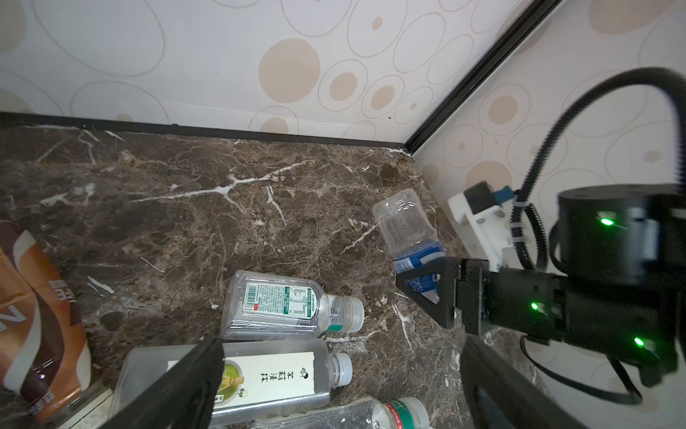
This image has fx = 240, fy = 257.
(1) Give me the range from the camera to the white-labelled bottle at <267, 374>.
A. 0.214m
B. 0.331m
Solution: A
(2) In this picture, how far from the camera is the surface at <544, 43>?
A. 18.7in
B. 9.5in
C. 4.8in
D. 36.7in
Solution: A
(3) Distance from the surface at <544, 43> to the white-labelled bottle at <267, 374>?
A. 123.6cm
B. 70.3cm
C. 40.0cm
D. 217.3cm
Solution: B
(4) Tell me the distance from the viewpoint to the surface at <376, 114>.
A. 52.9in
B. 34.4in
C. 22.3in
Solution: C
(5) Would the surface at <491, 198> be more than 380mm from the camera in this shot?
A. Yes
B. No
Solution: B
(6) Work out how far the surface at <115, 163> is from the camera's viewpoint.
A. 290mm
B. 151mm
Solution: A
